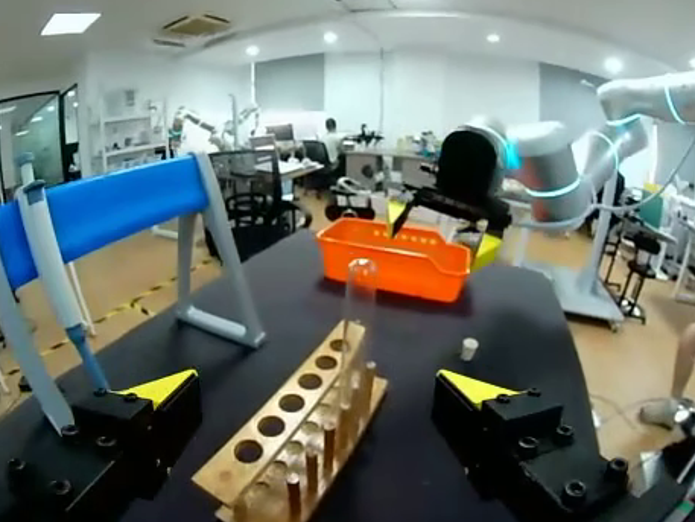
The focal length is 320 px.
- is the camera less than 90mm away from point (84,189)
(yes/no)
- No.
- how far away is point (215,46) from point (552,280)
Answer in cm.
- ~516.4cm.
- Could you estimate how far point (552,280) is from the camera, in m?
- ~2.196m.
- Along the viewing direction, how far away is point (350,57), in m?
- ~4.691m.
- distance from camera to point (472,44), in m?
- ~3.741m.
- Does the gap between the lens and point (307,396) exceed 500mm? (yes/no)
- No.
